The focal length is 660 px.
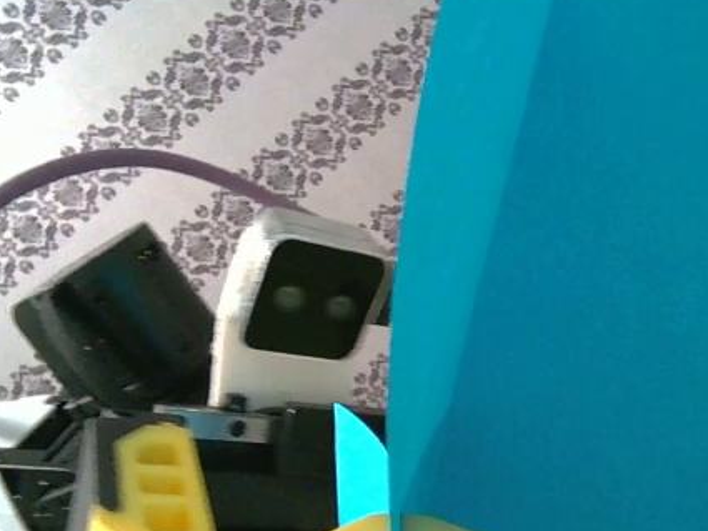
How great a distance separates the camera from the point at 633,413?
0.155 meters

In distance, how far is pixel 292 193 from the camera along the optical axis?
0.718 m

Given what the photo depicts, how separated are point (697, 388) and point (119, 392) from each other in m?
0.214

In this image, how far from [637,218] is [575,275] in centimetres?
2.4

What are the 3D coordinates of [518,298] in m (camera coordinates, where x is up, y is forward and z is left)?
(-0.009, 0.171, -0.044)

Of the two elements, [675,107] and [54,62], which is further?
[54,62]

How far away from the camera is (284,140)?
715 mm

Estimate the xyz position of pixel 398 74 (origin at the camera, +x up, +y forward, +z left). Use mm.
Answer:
(214, 745, -52)

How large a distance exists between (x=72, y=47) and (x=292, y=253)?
1.850 ft

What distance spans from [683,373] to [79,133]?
63.1 cm

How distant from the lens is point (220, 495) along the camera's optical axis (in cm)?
21.2

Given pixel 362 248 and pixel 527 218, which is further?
pixel 362 248

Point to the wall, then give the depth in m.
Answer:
[109, 30], 0.667 m

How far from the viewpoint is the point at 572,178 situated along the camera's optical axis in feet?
0.593

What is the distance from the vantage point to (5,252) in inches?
25.94

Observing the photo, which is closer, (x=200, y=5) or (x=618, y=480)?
(x=618, y=480)

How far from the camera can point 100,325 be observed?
26.2 centimetres

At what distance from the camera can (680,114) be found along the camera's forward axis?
0.595 feet
